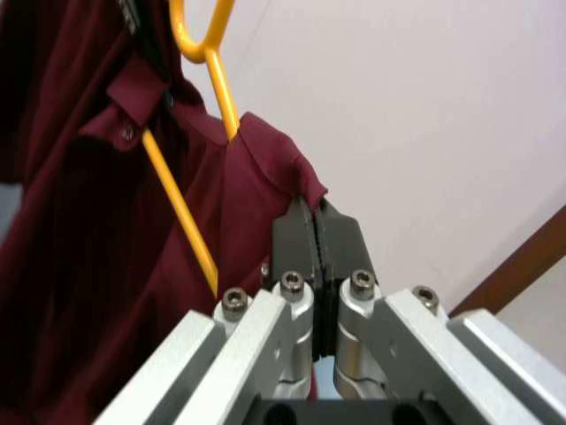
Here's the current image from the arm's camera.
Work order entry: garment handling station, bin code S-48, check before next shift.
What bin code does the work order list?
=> S-48
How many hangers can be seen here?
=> There is one hanger.
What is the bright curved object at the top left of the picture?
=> It is a yellow-orange clothes hanger.
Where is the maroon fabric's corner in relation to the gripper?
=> It is held between the gripper's black fingertips.
Which of the two, the shirt near column 256, row 169 or the point at column 394, row 133, is further from the camera?
=> The point at column 394, row 133
